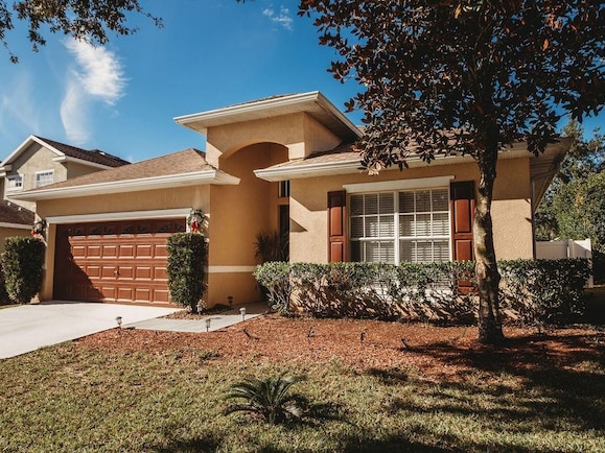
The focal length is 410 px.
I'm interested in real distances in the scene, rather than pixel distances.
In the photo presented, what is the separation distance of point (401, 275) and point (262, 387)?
495 centimetres

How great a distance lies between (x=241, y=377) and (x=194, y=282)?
17.1 ft

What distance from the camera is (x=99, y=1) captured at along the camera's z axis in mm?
6722

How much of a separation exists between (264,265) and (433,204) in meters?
4.28

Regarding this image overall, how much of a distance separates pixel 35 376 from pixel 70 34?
564 centimetres

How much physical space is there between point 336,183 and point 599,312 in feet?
21.6

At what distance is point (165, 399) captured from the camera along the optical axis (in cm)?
502

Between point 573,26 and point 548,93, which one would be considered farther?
point 548,93

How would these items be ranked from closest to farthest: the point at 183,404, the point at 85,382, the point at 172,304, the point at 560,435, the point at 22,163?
1. the point at 560,435
2. the point at 183,404
3. the point at 85,382
4. the point at 172,304
5. the point at 22,163

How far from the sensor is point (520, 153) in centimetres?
834

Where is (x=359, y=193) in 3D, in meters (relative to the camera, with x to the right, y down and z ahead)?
(1.41, -0.81, 10.05)

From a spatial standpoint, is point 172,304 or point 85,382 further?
point 172,304

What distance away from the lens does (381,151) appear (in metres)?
7.33

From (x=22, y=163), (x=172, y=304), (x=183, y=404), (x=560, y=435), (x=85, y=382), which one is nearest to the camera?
(x=560, y=435)

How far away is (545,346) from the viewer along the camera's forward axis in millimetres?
6409

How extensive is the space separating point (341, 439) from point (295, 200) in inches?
290

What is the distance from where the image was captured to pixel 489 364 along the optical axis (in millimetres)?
5707

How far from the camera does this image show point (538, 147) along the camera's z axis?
5.95 meters

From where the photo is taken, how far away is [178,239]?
1048 centimetres

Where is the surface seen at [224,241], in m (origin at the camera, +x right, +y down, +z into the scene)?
(-2.28, 0.44, 11.73)

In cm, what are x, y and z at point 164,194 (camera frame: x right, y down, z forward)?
(-412, -95, 1200)

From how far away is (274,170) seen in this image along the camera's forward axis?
34.5 feet

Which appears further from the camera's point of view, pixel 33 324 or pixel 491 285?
pixel 33 324
